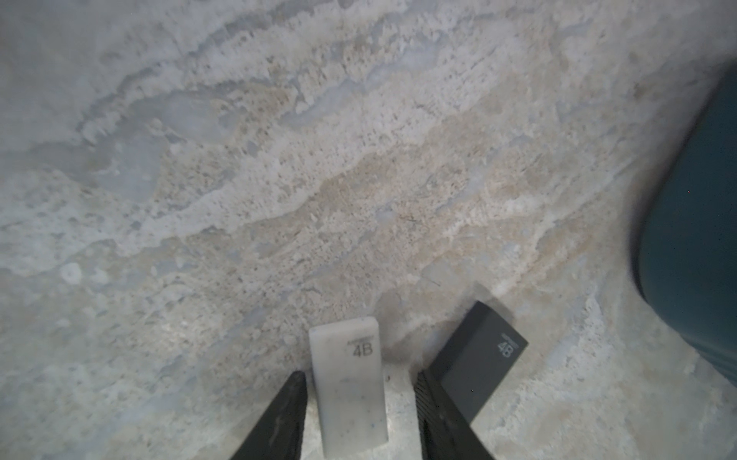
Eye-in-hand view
<question>The white rectangular rubber eraser at (344, 344): how do the jaws need to move on all three axes to get there? Use centimeters.</question>
<answer>0.7 cm to the left, 1.6 cm up and 0.1 cm forward</answer>
<question>The black eraser at (480, 353): still ahead of the fingertips after they advance 2 cm in the direction they face? Answer yes or no.</question>
<answer>no</answer>
<question>My fingers vs the black eraser at (480, 353): how far apart, left to right? Use centimeters.</question>
<answer>4.5 cm to the right</answer>
